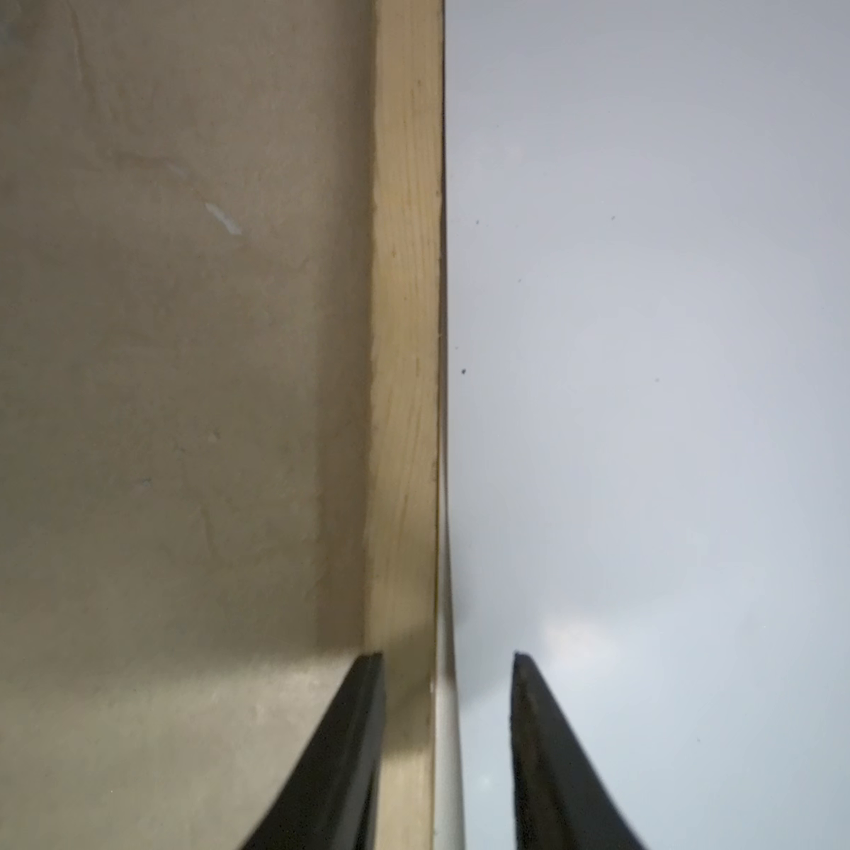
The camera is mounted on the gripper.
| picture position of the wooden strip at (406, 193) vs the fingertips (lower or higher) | higher |
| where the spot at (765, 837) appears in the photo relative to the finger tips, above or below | below |
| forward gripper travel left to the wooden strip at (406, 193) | 7 cm |
